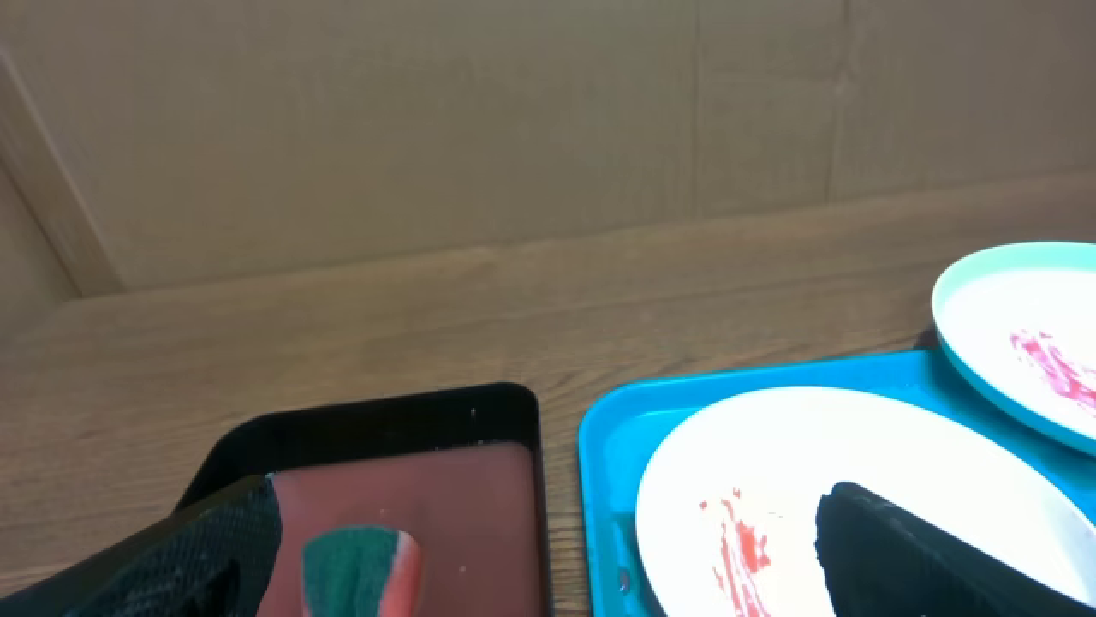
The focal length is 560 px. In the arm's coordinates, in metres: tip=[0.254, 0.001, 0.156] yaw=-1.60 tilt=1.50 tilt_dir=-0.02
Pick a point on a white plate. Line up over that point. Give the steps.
White plate: at (778, 443)
Where the gripper would land: below the image
Error right in the image: about 0.110 m
Error up in the image: about 0.164 m
Image right, in the arm's axes = (cos(yaw), sin(yaw)) = (cos(-1.60), sin(-1.60)) = (-0.029, -1.000)
Image up, in the arm's axes = (-sin(yaw), cos(yaw)) = (1.000, -0.029)
Move = error right * image right + error up * image up = 0.110 * (-0.029, -1.000) + 0.164 * (1.000, -0.029) = (0.161, -0.115) m
Goal = tip + move = (0.254, 0.001) + (0.161, -0.115) = (0.415, -0.114) m
Length of the move = sqrt(0.161^2 + (-0.115)^2) = 0.198 m
Already lined up (within 0.02 m)? 0.198 >= 0.02, so no
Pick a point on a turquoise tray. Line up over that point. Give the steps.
Turquoise tray: at (629, 420)
Where the gripper would land: below the image
Error right in the image: about 0.032 m
Error up in the image: about 0.201 m
Image right, in the arm's axes = (cos(yaw), sin(yaw)) = (cos(-1.60), sin(-1.60)) = (-0.029, -1.000)
Image up, in the arm's axes = (-sin(yaw), cos(yaw)) = (1.000, -0.029)
Move = error right * image right + error up * image up = 0.032 * (-0.029, -1.000) + 0.201 * (1.000, -0.029) = (0.200, -0.038) m
Goal = tip + move = (0.254, 0.001) + (0.200, -0.038) = (0.454, -0.037) m
Length of the move = sqrt(0.200^2 + (-0.038)^2) = 0.204 m
Already lined up (within 0.02 m)? 0.204 >= 0.02, so no
